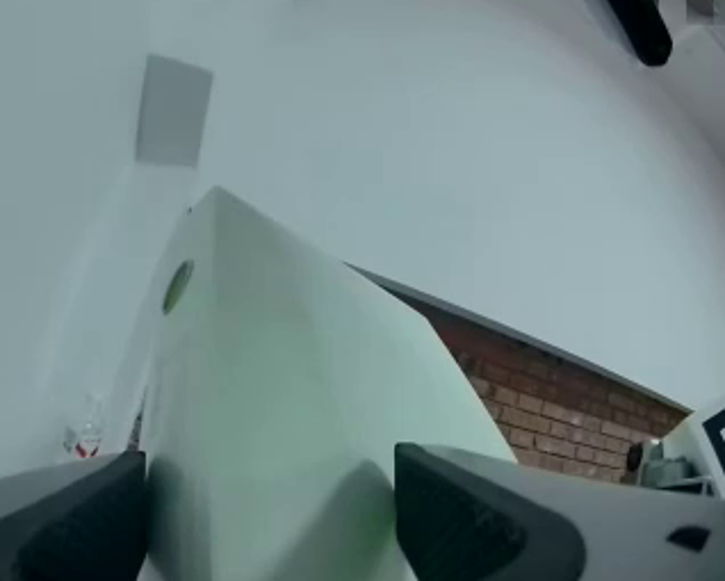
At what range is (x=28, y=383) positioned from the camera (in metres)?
0.46

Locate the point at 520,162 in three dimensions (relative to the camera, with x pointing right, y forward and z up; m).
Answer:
(0.528, 1.102, 0.409)

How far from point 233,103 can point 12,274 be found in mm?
674

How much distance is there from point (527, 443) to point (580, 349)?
0.38 meters

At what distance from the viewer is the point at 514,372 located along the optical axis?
47.53 inches

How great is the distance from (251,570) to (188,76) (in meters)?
0.79

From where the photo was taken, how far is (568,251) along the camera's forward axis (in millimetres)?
1127

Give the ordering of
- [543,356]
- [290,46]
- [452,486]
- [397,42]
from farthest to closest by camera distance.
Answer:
[543,356]
[397,42]
[290,46]
[452,486]

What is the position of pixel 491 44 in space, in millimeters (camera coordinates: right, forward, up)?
(526, 1166, 912)

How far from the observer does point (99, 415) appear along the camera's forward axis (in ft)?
1.64

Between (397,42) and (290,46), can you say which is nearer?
(290,46)

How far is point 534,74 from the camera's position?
122.0 cm

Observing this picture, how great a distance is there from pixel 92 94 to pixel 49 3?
0.19 m

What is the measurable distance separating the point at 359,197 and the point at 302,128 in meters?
0.24

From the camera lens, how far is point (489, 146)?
41.84 inches

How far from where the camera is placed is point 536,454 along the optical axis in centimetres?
121.0

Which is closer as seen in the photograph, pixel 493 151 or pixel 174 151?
pixel 174 151

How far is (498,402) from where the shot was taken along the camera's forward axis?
1166mm

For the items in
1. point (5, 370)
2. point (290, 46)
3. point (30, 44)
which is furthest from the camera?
point (290, 46)

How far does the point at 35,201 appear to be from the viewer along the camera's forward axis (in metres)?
0.38

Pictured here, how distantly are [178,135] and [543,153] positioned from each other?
115.1 centimetres

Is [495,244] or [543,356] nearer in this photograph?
[495,244]

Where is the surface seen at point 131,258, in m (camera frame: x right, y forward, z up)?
(-0.485, 0.625, 0.070)
